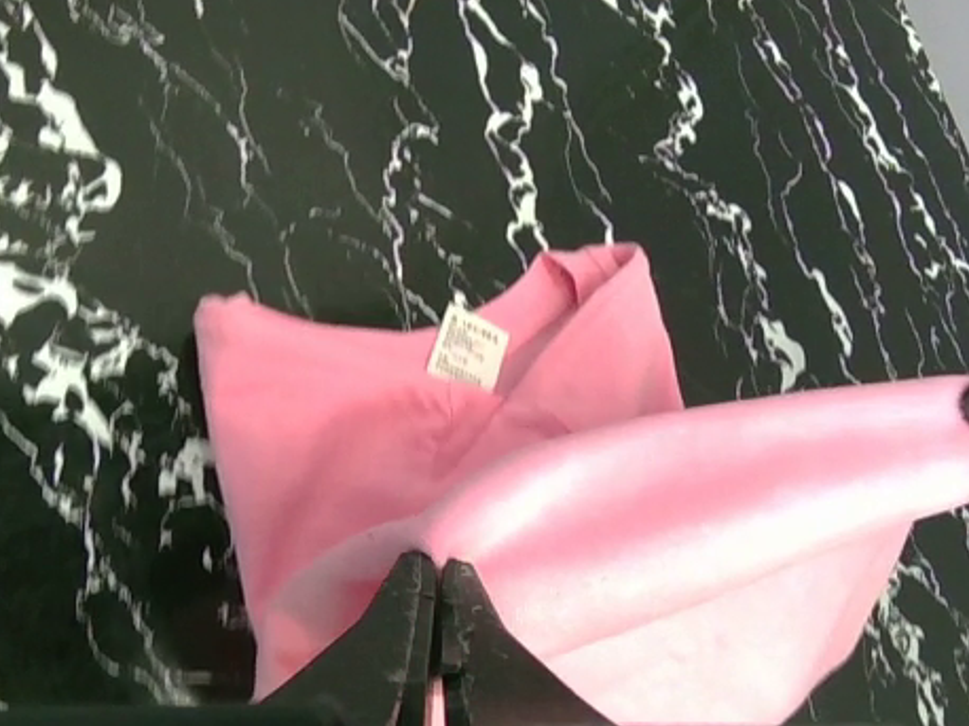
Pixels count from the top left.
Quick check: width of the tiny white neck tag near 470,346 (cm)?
2.9 centimeters
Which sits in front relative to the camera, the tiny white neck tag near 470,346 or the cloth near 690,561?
the cloth
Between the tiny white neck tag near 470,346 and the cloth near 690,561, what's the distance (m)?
0.182 meters
